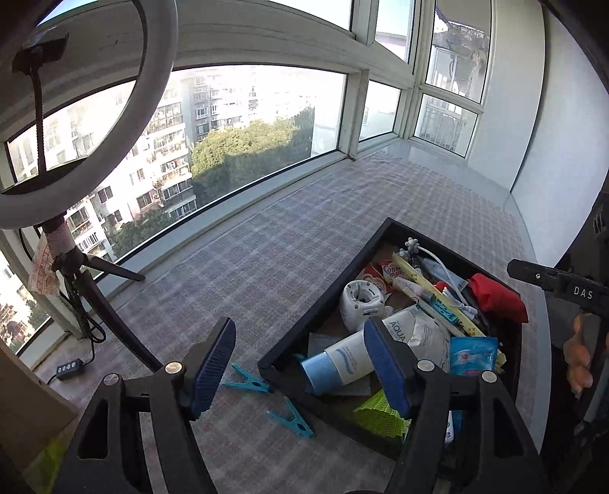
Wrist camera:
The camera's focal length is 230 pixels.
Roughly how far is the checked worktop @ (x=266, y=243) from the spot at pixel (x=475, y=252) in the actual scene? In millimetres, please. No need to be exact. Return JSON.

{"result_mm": 479}

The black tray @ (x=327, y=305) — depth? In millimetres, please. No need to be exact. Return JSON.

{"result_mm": 275}

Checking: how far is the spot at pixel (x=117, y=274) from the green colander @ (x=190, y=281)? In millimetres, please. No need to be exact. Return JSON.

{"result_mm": null}

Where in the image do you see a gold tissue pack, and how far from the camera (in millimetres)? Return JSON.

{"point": null, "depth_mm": null}

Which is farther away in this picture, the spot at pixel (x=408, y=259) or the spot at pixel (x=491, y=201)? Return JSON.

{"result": "spot at pixel (x=491, y=201)"}

